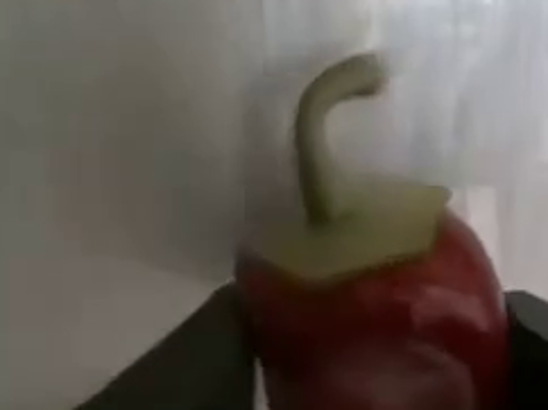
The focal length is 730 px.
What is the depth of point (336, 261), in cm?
9.4
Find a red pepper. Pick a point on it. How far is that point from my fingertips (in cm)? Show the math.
Where the fingertips would meet: pixel (378, 320), depth ≈ 10.9 cm
Red pepper: pixel (372, 297), depth ≈ 9.0 cm
Ahead = object depth − fingertip depth = 9.0 − 10.9 = -1.9 cm
Right of the fingertips ≈ -0.3 cm
Down from the fingertips ≈ -0.6 cm
Distance = √(ahead² + right² + down²) = √((-1.9)² + (-0.3)² + (-0.6)²) = 2.0 cm
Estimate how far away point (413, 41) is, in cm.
11.5
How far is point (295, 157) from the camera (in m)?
0.119
